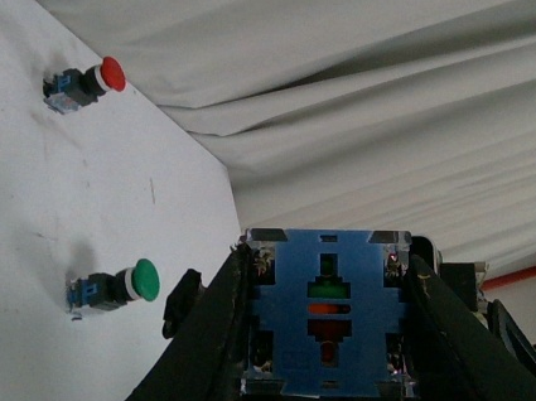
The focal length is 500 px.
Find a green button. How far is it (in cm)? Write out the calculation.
Pixel: (144, 276)
Opposite edges: (137, 264), (154, 297)
Apparent span = sqrt((154 - 137)^2 + (297 - 264)^2) = 37 px
Physical span: about 3.3 cm
Depth = focal length * physical span / apparent span = 500 * 3.3 / 37 = 44.6 cm
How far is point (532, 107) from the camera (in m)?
0.99
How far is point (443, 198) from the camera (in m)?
1.27
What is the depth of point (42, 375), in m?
0.38
